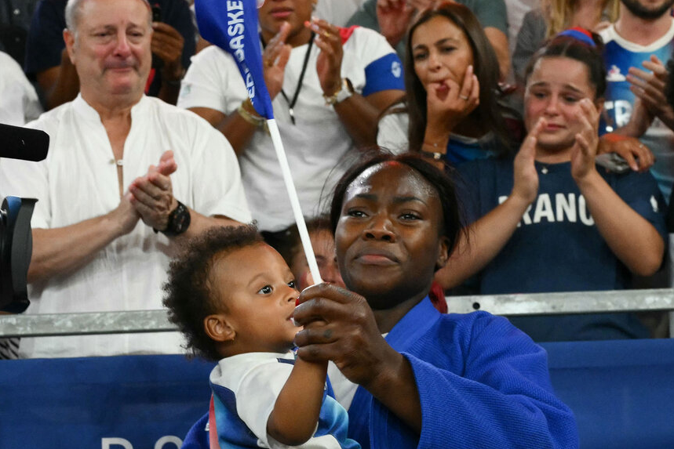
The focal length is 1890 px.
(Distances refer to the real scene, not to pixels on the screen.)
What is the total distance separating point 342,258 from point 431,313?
0.23 meters

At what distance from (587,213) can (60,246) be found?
1.86m

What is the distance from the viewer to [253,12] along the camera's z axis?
3393mm

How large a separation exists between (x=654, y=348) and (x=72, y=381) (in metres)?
1.65

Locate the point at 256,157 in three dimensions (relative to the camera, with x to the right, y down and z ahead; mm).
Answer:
(-302, -252, 7145)

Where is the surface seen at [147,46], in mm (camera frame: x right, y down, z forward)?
(-682, -640, 6797)

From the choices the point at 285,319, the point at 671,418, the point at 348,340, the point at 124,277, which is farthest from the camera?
the point at 124,277

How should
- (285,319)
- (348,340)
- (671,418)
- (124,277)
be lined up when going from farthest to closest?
(124,277)
(671,418)
(285,319)
(348,340)

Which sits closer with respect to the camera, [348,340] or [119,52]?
[348,340]

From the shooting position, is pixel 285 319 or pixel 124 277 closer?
pixel 285 319

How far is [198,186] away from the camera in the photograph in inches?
260

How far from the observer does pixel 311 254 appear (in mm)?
3170

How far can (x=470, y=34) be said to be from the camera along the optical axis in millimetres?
7012

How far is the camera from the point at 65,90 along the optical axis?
7215 mm

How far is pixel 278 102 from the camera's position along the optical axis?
7.18m

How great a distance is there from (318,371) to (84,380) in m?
2.32

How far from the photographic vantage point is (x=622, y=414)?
17.4 feet

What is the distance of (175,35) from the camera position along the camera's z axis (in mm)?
7438

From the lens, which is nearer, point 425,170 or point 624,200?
point 425,170

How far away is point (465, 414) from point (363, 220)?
3.00ft

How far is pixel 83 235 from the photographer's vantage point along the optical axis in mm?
6106

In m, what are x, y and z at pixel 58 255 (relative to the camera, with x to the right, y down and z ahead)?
(-0.90, 0.10, 6.09)

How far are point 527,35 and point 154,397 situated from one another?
9.31ft
